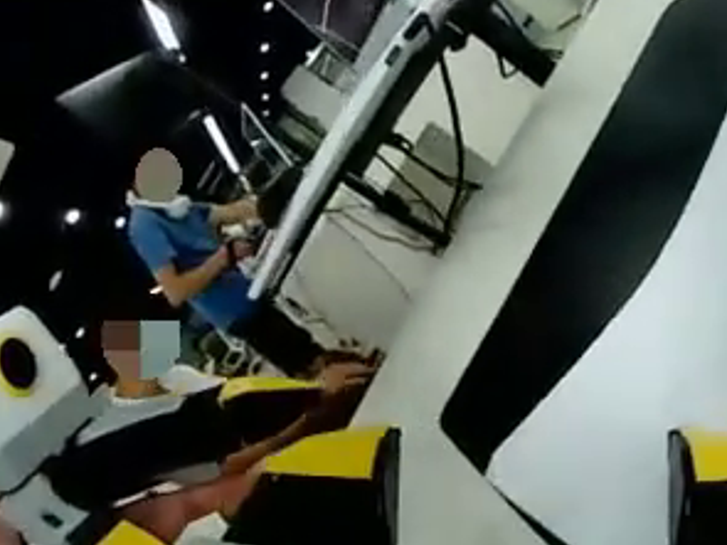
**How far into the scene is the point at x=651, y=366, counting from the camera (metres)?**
0.149 m.

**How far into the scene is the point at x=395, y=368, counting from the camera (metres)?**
0.388 m.

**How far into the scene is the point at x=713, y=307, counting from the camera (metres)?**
0.135 m.

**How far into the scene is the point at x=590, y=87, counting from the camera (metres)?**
0.335 m.

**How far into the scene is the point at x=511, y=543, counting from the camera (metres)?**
0.173 m.

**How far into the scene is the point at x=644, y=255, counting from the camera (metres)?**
0.185 m.

